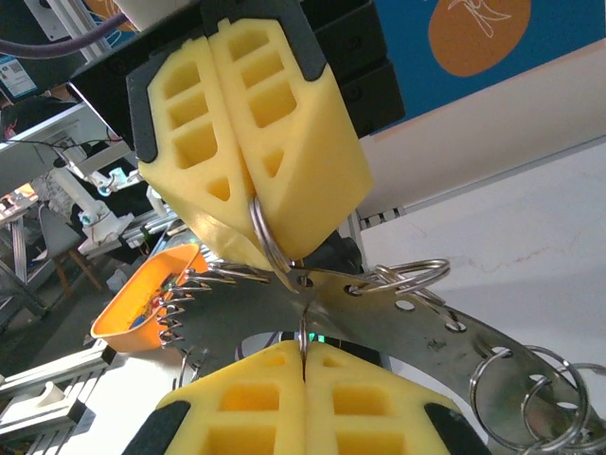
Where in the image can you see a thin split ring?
(268,237)

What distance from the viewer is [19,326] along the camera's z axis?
10.632 feet

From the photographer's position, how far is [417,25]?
60.4 cm

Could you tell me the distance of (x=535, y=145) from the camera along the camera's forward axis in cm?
71.1

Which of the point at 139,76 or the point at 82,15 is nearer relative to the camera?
the point at 139,76

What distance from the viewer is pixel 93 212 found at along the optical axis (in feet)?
3.977

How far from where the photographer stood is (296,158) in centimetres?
7.3

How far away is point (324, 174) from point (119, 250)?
132.5 centimetres

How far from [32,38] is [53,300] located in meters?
3.312

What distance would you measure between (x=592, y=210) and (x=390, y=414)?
0.577 m

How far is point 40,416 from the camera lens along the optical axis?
596mm

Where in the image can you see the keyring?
(413, 278)

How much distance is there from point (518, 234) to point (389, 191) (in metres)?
0.285

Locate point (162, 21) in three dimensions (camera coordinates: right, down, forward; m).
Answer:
(-0.044, -0.065, 0.116)

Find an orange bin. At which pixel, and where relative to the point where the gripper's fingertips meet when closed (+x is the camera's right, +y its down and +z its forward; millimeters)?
[142,303], offset (-335, 127, 684)

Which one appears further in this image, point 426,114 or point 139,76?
point 426,114

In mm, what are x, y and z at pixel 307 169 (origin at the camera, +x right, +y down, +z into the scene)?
(1, -12, 74)

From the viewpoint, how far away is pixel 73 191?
1171 mm

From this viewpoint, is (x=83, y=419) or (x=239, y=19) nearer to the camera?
(x=239, y=19)

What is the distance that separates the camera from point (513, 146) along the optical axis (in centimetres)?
71.2
